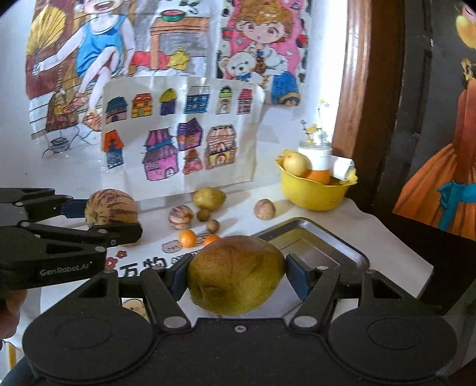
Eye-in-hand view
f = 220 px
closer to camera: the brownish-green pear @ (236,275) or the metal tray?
the brownish-green pear
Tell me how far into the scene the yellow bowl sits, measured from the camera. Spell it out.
forty-eight centimetres
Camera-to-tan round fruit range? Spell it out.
forty-eight centimetres
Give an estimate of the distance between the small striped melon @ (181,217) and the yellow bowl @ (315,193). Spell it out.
twenty-nine centimetres
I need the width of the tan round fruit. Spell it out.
five centimetres
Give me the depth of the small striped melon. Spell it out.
forty-two centimetres
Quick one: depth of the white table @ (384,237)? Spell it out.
forty-six centimetres
